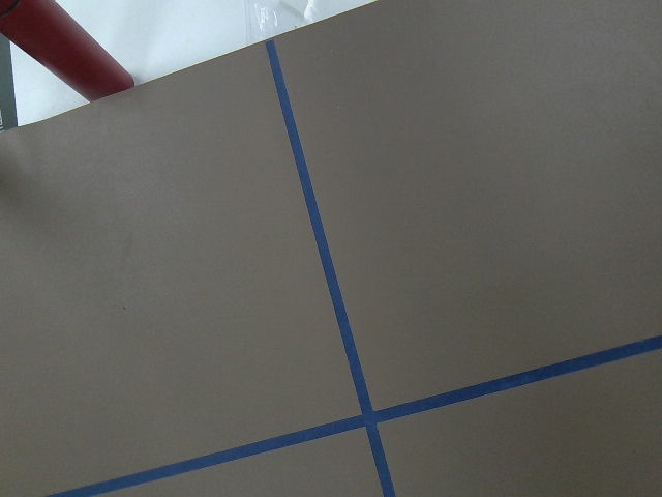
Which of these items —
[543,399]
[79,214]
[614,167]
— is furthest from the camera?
[79,214]

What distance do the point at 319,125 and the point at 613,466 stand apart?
1.295 feet

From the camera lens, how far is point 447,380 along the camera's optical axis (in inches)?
16.38

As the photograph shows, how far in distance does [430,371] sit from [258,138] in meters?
0.28

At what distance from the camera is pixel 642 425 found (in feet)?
1.26

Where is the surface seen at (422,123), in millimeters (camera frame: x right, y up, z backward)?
(88, 124, -467)

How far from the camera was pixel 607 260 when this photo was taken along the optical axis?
1.356 ft

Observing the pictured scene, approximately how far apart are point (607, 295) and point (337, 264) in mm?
234

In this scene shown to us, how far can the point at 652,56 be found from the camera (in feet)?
1.45

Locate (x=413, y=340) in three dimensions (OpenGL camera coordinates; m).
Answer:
(0.073, -0.079, -0.428)

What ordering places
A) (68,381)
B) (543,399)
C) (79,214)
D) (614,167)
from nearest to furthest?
1. (543,399)
2. (614,167)
3. (68,381)
4. (79,214)

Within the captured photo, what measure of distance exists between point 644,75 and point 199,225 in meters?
0.45

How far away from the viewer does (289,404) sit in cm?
43.4

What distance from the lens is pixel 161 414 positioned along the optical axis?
45.2 centimetres

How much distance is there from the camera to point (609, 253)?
0.41 meters

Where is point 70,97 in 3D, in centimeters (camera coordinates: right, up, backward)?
(-35.8, 21.1, -66.0)

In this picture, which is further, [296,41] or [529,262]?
[296,41]

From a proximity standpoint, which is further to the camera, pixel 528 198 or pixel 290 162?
pixel 290 162

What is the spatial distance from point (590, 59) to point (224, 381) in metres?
0.46

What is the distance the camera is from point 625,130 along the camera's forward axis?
1.420 ft

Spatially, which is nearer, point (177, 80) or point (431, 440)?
point (431, 440)

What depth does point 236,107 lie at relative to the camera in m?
0.51

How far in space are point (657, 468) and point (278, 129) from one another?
0.44 m
